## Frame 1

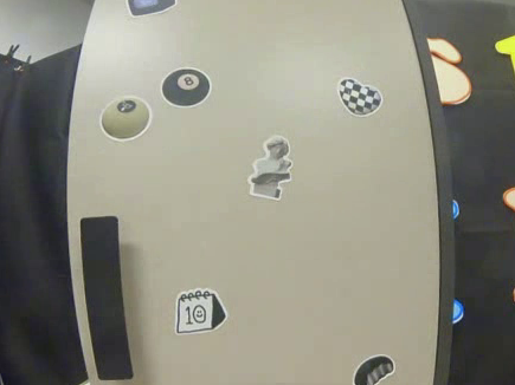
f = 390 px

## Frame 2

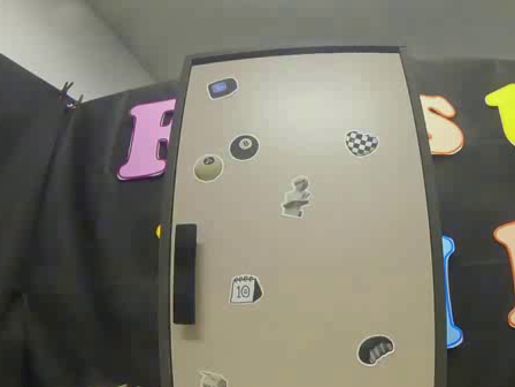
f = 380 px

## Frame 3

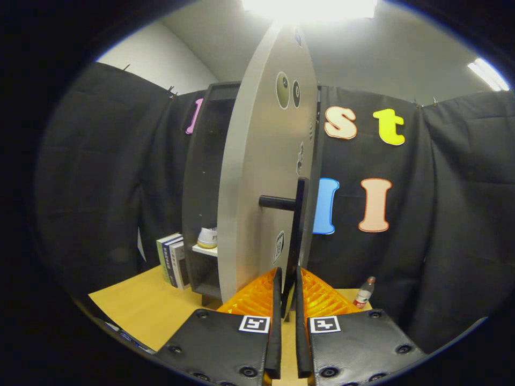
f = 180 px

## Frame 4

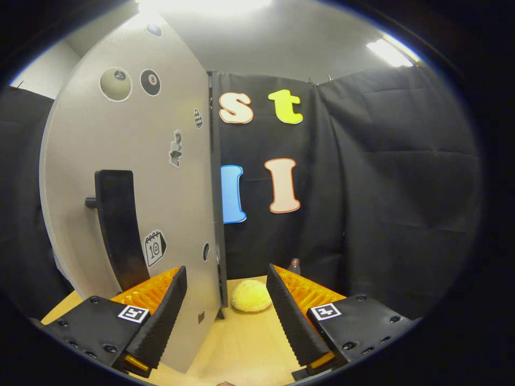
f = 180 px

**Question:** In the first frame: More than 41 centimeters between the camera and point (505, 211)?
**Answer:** Yes.

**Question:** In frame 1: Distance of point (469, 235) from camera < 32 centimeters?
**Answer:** No.

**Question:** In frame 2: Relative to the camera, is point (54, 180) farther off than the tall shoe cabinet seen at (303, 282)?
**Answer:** Yes.

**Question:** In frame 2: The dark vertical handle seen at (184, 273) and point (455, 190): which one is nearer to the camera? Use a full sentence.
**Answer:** In the comparison between the dark vertical handle seen at (184, 273) and point (455, 190), the closer to the camera is the dark vertical handle seen at (184, 273).

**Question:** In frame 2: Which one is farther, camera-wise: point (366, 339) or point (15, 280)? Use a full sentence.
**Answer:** From the camera's viewpoint, the farther of point (366, 339) and point (15, 280) is point (15, 280).

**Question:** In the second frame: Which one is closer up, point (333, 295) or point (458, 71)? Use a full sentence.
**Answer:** Comparing point (333, 295) with point (458, 71), the nearer to the camera is point (333, 295).

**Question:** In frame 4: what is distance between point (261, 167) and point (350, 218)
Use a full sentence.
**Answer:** Taking depth into account, point (261, 167) and point (350, 218) are 53.6 centimeters apart.

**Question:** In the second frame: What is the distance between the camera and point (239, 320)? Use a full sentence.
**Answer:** Relative to the camera, point (239, 320) sits at a depth of 45.4 centimeters.

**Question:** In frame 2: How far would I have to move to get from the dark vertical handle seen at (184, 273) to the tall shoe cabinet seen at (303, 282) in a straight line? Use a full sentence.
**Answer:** From the dark vertical handle seen at (184, 273) to the tall shoe cabinet seen at (303, 282) it is 15.5 centimeters.

